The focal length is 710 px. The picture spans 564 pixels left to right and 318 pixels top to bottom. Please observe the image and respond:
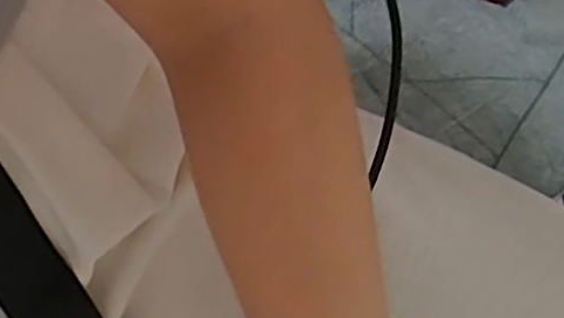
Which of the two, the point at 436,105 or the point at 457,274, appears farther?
the point at 436,105

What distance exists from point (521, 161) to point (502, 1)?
0.126 m

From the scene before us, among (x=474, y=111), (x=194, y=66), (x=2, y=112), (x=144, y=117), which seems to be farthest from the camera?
(x=474, y=111)

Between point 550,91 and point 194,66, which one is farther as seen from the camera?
point 550,91

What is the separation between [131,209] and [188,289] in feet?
0.195

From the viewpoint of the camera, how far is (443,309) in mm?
367

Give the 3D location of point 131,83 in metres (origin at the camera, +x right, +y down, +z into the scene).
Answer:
(-0.070, -0.035, 0.334)

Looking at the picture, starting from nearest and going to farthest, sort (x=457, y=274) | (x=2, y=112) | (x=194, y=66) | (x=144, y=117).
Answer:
1. (x=194, y=66)
2. (x=2, y=112)
3. (x=144, y=117)
4. (x=457, y=274)

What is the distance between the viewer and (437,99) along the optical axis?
49.7 centimetres

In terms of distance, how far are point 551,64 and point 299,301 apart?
344mm

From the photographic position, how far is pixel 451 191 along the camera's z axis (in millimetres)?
405

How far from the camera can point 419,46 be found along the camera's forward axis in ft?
1.663

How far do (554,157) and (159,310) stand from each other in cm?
28.1

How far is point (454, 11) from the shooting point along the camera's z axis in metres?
0.517

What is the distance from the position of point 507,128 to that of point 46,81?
310 mm

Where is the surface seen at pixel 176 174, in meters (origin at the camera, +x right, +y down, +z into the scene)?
(-0.050, 0.007, 0.345)

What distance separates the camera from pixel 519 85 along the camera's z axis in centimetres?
49.6

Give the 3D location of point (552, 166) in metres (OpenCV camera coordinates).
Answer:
(0.185, 0.005, 0.478)

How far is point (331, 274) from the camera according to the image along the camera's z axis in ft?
0.795

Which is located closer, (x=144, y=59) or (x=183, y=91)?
(x=183, y=91)

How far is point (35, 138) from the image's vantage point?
0.308m

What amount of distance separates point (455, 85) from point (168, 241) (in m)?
0.245

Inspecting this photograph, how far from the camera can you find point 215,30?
8.99 inches
